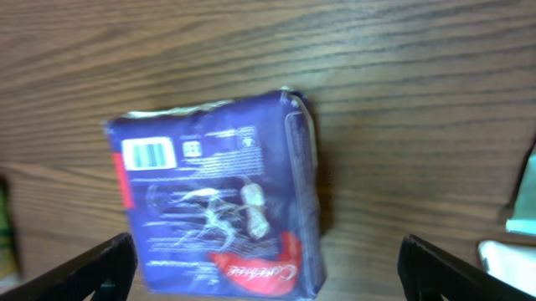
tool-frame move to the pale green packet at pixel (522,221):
right: 158 millimeters, then down: 39 millimeters, then forward: 62 millimeters
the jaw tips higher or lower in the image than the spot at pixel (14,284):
higher
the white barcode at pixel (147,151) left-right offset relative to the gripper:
left: 70 millimeters
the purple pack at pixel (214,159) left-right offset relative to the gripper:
left: 28 millimeters
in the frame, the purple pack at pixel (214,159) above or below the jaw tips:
above
